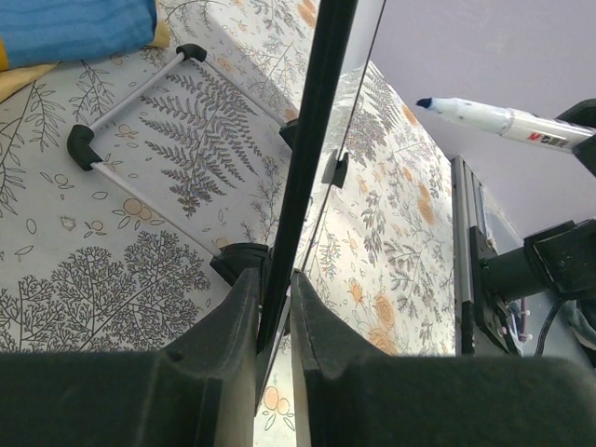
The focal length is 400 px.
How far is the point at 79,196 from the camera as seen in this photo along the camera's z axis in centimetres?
19.6

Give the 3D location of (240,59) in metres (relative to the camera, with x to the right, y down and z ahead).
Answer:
(-0.053, -0.151, 0.366)

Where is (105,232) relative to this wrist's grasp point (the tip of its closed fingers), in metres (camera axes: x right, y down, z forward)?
(-0.089, -0.016, 0.049)

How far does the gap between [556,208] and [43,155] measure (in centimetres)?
87.9

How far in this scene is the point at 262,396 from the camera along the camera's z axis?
0.220m

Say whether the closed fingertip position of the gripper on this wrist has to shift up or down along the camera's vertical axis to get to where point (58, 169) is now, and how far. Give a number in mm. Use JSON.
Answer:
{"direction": "up", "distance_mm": 47}

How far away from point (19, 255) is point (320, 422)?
0.164 m

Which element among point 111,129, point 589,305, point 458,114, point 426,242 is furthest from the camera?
point 589,305

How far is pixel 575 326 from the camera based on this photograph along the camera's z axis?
793 mm

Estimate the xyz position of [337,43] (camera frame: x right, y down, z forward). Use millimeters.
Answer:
(6, -29, 65)

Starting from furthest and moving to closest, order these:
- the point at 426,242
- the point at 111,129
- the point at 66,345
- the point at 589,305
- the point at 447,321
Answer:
1. the point at 589,305
2. the point at 426,242
3. the point at 447,321
4. the point at 111,129
5. the point at 66,345

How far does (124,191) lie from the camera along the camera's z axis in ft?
0.708

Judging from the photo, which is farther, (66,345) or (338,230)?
(338,230)

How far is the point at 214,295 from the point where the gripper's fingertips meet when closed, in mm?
91

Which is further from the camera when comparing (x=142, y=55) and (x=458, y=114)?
(x=142, y=55)

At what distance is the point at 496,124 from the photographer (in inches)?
5.34

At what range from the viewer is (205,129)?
0.943 feet

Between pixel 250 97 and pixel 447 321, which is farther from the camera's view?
pixel 447 321

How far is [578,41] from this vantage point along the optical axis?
631mm

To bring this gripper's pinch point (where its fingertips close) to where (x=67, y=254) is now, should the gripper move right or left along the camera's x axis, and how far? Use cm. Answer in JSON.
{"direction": "left", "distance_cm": 9.8}

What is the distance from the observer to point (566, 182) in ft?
2.520

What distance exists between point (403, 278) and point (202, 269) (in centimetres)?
23.9

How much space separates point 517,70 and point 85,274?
0.729m

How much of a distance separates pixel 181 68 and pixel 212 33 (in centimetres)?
7.4

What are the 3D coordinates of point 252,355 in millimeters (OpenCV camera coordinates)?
(-11, 33, 100)

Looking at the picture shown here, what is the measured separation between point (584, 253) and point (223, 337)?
1.659ft

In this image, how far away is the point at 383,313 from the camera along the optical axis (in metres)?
0.348
